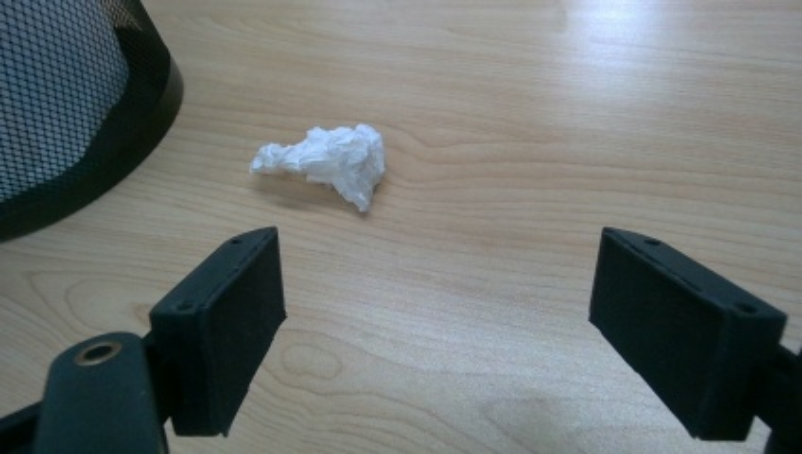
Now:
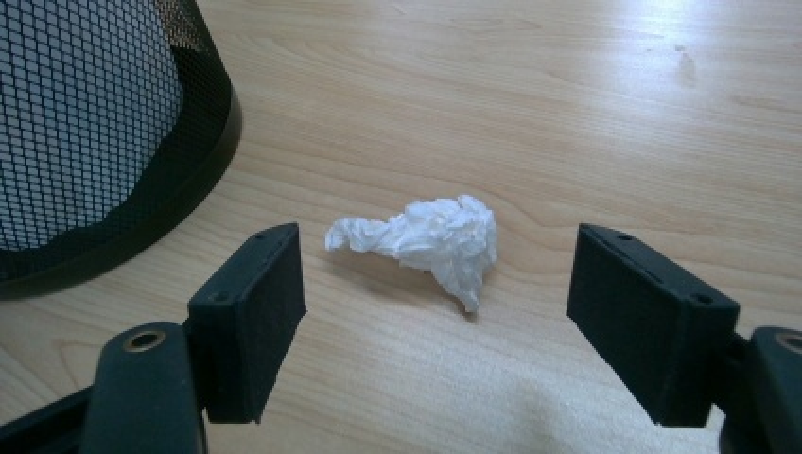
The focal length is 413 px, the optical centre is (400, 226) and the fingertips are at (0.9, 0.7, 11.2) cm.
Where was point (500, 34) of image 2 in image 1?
[410, 1]
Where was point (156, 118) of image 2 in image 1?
[101, 90]
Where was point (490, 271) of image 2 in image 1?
[381, 182]
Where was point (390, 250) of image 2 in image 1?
[293, 164]
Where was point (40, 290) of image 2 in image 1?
[8, 234]
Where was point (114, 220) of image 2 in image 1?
[69, 175]
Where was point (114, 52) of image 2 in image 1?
[56, 34]
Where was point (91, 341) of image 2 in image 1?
[57, 269]
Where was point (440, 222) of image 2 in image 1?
[333, 141]
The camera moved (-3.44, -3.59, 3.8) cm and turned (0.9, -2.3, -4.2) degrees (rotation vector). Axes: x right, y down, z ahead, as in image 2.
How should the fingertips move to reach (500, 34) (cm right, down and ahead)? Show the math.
Same point in image 1: (410, 1)
Lens distortion: small
Corrected for the turn = (410, 1) rotated by (-0.9, 2.3, 4.2) degrees = (443, 11)
Parallax in x = 443 - 500 = -57 px
Pixels from centre = 443 - 400 = 43 px
Depth = (focal length * move right - pixels from centre * move ahead) / parallax = (413 * (-3.44) - 43 * 3.8) / (-57) = (-1420.72 - 163.4) / (-57) = -1584.12 / (-57) = 27.8 cm
Right of the camera ≈ 6.8 cm
Down from the camera ≈ -13.0 cm
Offset = (right, down, depth) - fingertips = (6.8, -13.0, 27.8) - (0.9, 0.7, 11.2) = (5.9, -13.7, 16.6) cm
Between the fingers? no
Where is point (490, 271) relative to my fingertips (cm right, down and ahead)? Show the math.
Same point in image 1: (381, 182)
Lens distortion: small
Corrected for the turn = (381, 182) rotated by (-0.9, 2.3, 4.2) degrees = (401, 188)
Parallax in x = 401 - 490 = -89 px
Pixels from centre = 401 - 400 = 1 px
Depth = (focal length * move right - pixels from centre * move ahead) / parallax = (413 * (-3.44) - 1 * 3.8) / (-89) = (-1420.72 - 3.8) / (-89) = -1424.52 / (-89) = 16.0 cm
Right of the camera = (x - centre x) * depth / focal length = (490 - 400) * 16.0 / 413 = 3.5 cm
Down from the camera = (y - centre y) * depth / focal length = (271 - 226) * 16.0 / 413 = 1.7 cm
Offset = (right, down, depth) - fingertips = (3.5, 1.7, 16.0) - (0.9, 0.7, 11.2) = (2.6, 1.0, 4.8) cm
Between the fingers? no
